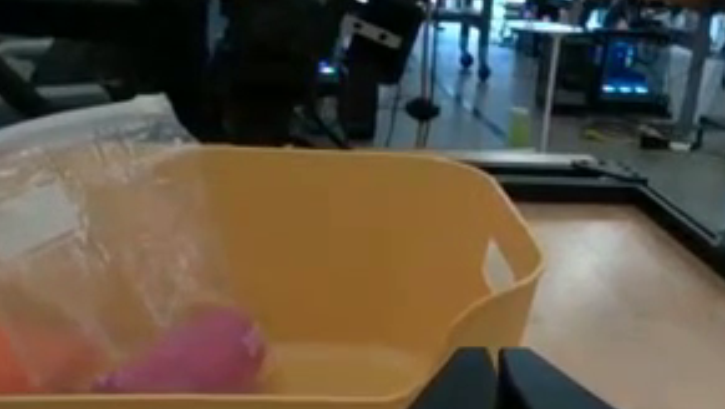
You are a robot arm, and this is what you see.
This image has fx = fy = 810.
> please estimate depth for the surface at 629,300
I'd estimate 56.4cm.
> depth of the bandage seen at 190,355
It's 36.2cm away.
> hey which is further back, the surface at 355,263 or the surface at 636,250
The farther one is the surface at 636,250.
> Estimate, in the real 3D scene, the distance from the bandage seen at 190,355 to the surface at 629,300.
My estimate is 33.4cm.
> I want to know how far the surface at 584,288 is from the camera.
The surface at 584,288 sits about 57.9cm away.
